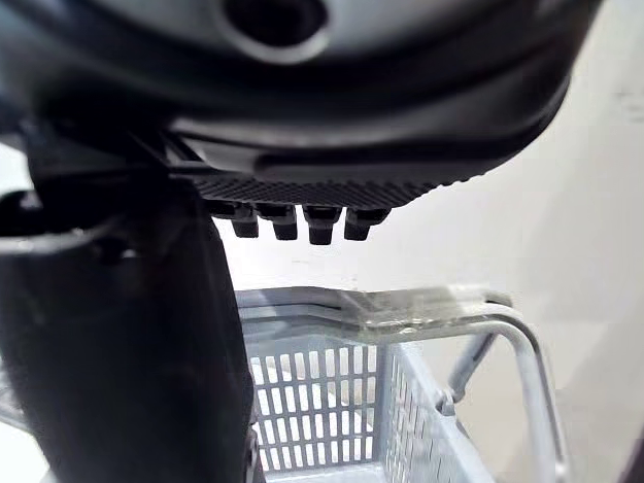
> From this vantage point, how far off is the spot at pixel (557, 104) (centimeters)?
6.1 cm.
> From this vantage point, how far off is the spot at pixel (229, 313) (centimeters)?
7.6 cm.
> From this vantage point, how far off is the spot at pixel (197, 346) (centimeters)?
6.7 cm.
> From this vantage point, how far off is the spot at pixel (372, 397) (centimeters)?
34.9 cm.
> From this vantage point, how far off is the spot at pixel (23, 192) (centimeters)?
5.7 cm.
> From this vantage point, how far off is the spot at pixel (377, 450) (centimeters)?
34.9 cm.
